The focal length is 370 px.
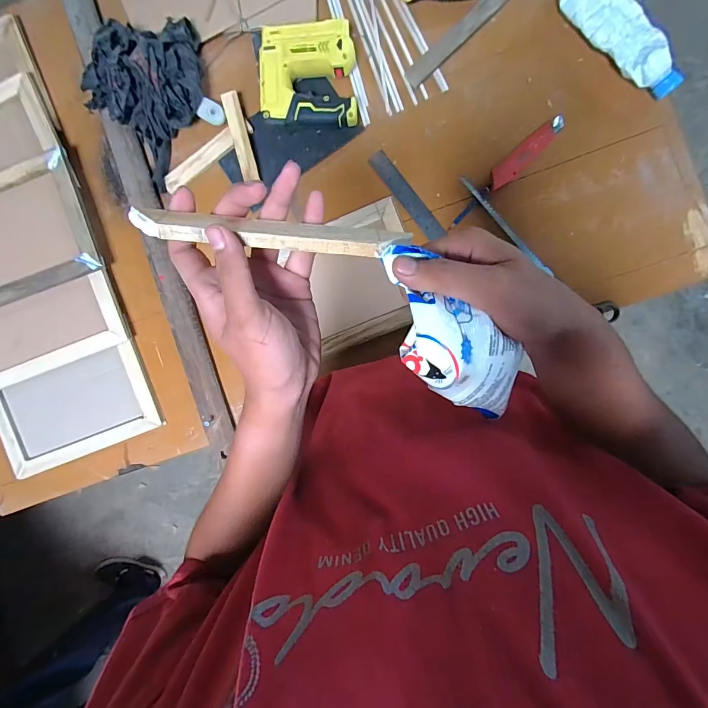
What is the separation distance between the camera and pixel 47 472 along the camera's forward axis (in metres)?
0.680

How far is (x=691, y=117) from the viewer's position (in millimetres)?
1380

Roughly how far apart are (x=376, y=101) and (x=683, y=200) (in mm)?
499

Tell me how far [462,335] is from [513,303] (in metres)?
0.039

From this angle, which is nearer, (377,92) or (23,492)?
(377,92)

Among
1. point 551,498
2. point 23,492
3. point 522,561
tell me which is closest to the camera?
point 522,561

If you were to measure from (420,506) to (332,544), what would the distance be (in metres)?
0.065

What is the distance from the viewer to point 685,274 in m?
0.595

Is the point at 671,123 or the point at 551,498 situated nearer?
the point at 551,498

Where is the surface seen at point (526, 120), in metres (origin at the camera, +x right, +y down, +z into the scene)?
(0.270, -0.368, 0.591)

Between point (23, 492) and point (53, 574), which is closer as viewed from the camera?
point (23, 492)

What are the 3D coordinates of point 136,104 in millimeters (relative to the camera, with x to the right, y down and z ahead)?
(-346, -398, 583)

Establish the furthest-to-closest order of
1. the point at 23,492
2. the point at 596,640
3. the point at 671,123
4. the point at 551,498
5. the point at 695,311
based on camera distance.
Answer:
the point at 695,311 > the point at 23,492 > the point at 671,123 > the point at 551,498 > the point at 596,640

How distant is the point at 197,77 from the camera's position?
587 millimetres

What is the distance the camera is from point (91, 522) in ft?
5.112

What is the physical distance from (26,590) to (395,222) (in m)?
1.898

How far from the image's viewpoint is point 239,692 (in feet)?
0.560

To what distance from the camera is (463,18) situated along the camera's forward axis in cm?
58.4

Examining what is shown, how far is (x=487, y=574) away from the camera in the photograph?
204 mm

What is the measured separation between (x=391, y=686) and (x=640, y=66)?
786 mm

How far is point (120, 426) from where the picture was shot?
66.2cm

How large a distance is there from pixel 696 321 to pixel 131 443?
1.726 meters

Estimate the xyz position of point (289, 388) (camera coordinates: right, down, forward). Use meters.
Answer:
(-0.048, 0.025, 0.272)
